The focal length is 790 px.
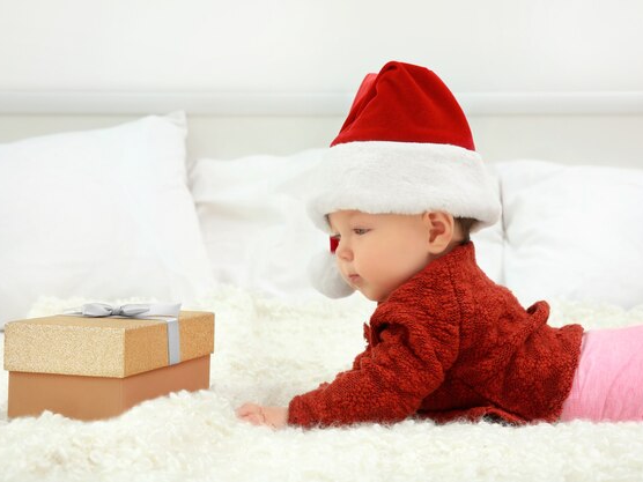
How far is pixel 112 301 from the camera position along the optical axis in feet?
5.47

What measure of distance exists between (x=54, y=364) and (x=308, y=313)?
0.80 meters

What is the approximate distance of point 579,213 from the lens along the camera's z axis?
1.77 meters

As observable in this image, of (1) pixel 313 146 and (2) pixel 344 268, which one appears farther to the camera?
(1) pixel 313 146

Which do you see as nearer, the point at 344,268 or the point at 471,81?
the point at 344,268

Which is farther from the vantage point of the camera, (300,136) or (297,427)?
(300,136)

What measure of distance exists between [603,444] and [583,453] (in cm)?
3

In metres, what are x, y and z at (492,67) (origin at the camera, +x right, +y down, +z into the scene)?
(0.48, -0.48, 2.19)

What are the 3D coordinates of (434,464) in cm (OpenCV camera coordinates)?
(10, 20, 71)

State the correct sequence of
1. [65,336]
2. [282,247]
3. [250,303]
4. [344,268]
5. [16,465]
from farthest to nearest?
[282,247]
[250,303]
[344,268]
[65,336]
[16,465]

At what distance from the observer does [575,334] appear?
1.02 metres

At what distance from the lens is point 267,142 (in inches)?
86.5

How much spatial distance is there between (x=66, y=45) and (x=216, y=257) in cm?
81

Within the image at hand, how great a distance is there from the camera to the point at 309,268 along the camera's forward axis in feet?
3.92

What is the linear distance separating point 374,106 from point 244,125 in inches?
48.1

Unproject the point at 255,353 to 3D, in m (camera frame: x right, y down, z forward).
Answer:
(-0.11, 0.18, 1.29)

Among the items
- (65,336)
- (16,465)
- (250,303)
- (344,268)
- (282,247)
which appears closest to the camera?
(16,465)

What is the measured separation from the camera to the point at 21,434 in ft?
2.51

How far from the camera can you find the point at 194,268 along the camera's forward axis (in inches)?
69.3

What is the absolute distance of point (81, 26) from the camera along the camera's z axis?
2.24 metres

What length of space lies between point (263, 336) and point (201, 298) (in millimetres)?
169

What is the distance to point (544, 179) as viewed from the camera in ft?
6.29

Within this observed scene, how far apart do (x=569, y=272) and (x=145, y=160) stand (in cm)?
101
